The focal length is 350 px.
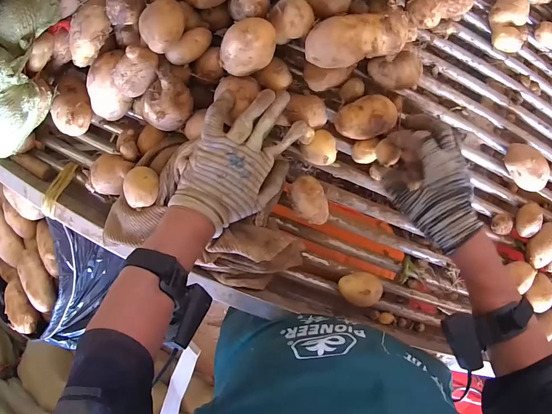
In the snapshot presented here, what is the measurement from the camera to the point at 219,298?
424 millimetres

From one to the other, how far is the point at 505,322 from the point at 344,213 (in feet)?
0.781

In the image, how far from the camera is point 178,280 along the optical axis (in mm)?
306

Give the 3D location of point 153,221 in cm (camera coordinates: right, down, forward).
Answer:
(-14.2, 1.7, 38.6)

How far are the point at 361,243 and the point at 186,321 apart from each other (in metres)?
0.248

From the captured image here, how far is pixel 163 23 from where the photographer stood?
12.27 inches

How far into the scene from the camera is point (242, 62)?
0.329 metres

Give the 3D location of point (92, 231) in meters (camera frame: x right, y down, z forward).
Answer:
(-0.248, 0.034, 0.422)

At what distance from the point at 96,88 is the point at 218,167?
0.190 meters

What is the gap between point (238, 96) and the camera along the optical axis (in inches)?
13.94

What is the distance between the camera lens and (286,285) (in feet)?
1.560

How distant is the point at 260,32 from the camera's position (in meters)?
0.309

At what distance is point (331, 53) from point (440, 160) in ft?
0.521

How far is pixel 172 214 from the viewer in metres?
0.350

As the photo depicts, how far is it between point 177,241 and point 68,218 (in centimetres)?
21.7

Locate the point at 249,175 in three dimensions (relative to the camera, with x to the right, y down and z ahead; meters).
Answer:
(-0.029, -0.033, 0.372)

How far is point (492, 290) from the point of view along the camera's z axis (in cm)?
31.2
